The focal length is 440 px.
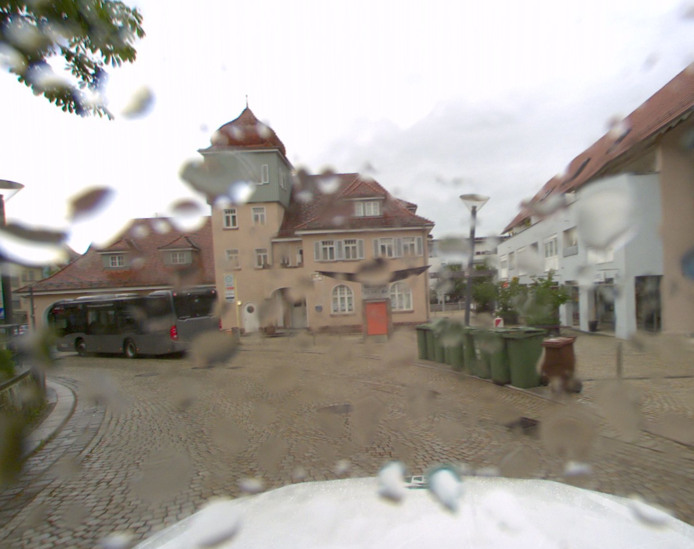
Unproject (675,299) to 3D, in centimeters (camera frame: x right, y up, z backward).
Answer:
(1469, -103, -1750)

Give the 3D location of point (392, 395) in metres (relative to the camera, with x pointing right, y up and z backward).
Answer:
(0.94, -2.42, -8.66)

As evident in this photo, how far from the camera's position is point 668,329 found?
17.5 meters

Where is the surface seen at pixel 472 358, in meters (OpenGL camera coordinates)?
(2.86, -1.88, -9.48)

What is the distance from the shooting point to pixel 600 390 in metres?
6.80

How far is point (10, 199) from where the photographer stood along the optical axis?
10.6m

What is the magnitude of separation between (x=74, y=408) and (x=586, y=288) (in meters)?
23.0

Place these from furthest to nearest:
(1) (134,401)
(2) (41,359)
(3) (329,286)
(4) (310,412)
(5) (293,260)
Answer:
(5) (293,260), (3) (329,286), (2) (41,359), (1) (134,401), (4) (310,412)

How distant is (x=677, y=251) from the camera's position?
1758 centimetres

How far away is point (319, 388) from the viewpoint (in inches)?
409

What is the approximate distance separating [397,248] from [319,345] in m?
11.1

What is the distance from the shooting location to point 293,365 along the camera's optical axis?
49.4 ft

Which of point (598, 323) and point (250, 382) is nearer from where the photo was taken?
point (250, 382)

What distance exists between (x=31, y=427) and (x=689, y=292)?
22513 millimetres

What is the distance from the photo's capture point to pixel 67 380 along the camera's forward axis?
15085 mm

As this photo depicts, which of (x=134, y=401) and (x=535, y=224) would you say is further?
(x=535, y=224)

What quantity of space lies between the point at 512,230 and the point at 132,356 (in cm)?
3779

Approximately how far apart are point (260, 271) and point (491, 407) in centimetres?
2890

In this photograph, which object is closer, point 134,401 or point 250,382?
point 134,401

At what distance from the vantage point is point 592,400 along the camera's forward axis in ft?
20.0

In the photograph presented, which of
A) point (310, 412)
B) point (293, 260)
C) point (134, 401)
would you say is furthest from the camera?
point (293, 260)

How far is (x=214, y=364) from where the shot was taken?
18.0 metres

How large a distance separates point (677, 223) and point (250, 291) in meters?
27.5
